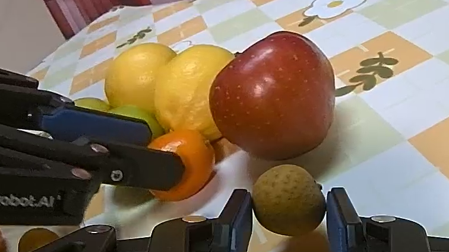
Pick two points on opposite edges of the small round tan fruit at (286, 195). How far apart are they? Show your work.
Physical size ≈ 2.6 cm
Edges: (279, 165), (297, 237)
Size in pixels = √((297 − 279)² + (237 − 165)²) = 74 px
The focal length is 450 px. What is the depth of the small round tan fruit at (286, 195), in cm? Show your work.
Distance = focal length × physical size ÷ size in pixels = 450 × 2.6 ÷ 74 = 15.8 cm
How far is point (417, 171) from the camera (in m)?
0.189
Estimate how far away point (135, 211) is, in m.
0.235
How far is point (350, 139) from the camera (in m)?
0.224
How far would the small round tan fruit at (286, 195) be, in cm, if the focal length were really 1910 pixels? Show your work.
Distance = focal length × physical size ÷ size in pixels = 1910 × 2.6 ÷ 74 = 67.1 cm
